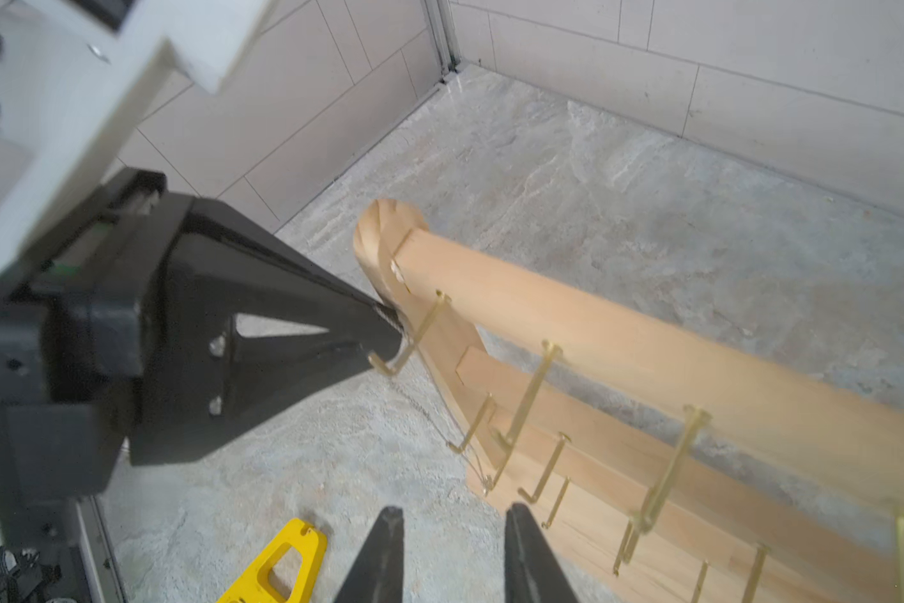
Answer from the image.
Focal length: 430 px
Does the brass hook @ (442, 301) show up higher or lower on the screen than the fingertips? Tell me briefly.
In the camera image, the brass hook @ (442, 301) appears higher than the fingertips.
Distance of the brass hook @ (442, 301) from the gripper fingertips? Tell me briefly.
The gap between the jaw tips and the brass hook @ (442, 301) is about 2.6 inches.
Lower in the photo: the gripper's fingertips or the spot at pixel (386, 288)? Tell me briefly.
In the photo, the gripper's fingertips appear lower than the spot at pixel (386, 288).
